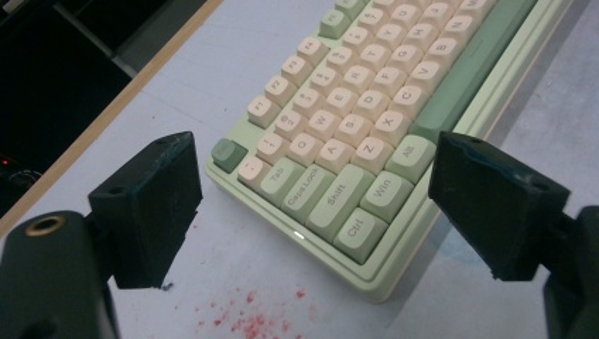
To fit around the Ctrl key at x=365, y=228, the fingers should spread 17 mm.
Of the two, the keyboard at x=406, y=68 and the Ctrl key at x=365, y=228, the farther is the keyboard.
